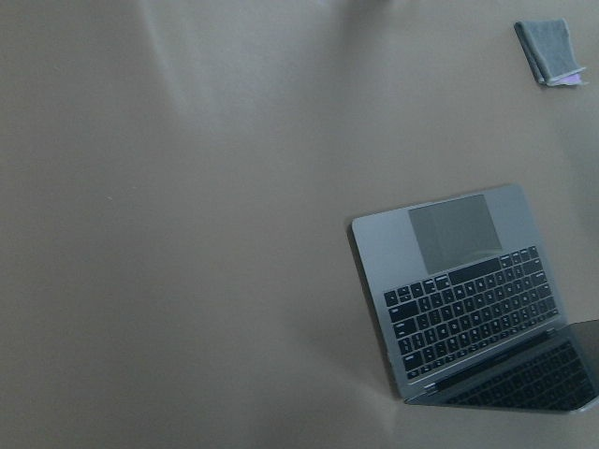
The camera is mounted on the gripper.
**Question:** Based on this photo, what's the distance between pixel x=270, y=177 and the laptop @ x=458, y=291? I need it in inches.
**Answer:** Around 10.8 in.

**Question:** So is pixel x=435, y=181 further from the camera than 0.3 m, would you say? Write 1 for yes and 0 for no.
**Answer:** 1

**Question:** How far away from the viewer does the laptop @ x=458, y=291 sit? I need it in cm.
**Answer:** Around 54.5 cm.

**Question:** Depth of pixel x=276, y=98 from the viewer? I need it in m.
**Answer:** Around 0.520 m.

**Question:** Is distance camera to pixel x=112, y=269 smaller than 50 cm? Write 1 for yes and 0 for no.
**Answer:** 1

